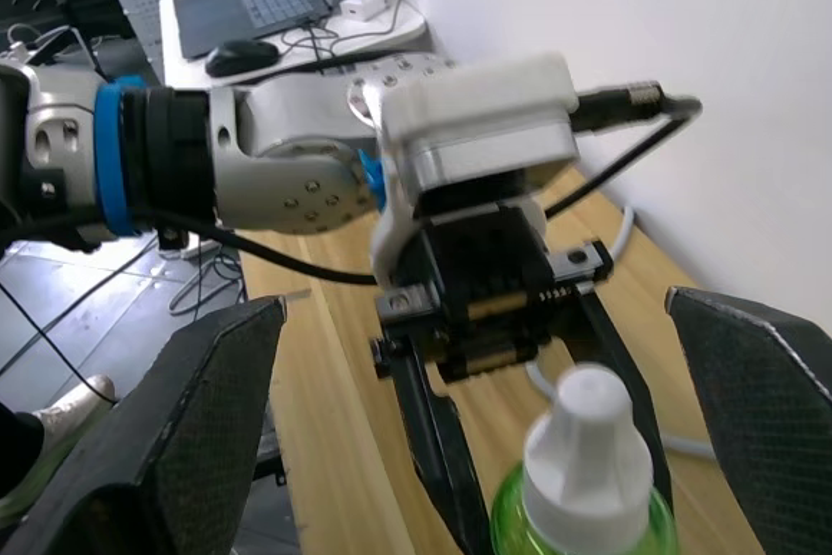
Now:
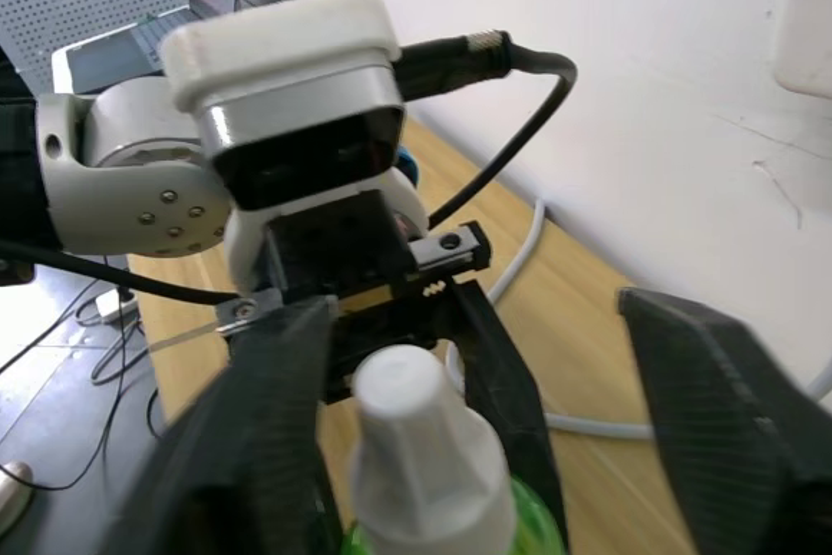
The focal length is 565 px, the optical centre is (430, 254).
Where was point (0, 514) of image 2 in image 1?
[85, 421]
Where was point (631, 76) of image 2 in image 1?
[745, 102]
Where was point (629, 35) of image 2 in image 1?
[749, 61]
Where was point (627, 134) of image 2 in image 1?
[731, 156]
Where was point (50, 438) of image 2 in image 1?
[131, 358]
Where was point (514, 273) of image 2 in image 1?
hidden
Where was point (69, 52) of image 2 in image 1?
[176, 0]
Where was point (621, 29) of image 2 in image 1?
[742, 54]
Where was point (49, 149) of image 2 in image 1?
[220, 140]
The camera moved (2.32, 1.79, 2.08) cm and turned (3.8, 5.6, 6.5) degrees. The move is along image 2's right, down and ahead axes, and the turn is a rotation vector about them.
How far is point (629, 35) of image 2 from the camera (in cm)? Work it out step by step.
Same point in image 1: (749, 61)
Lens distortion: small
With the camera's turn undone = (749, 61) rotated by (-3.8, -5.6, -6.5) degrees = (654, 80)
Disparity in y = 80 - 35 = 45 px
Pixels from centre = 80 - 254 = -174 px
Depth = (focal length * move down - pixels from centre * move ahead) / disparity = (565 * 1.79 - (-174) * 2.08) / 45 = (1011.35 - (-361.92)) / 45 = 1373.27 / 45 = 30.5 cm
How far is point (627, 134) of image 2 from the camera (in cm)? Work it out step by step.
Same point in image 1: (731, 156)
Lens distortion: small
With the camera's turn undone = (731, 156) rotated by (-3.8, -5.6, -6.5) degrees = (651, 169)
Disparity in y = 169 - 134 = 35 px
Pixels from centre = 169 - 254 = -85 px
Depth = (focal length * move down - pixels from centre * move ahead) / disparity = (565 * 1.79 - (-85) * 2.08) / 35 = (1011.35 - (-176.8)) / 35 = 1188.15 / 35 = 33.9 cm
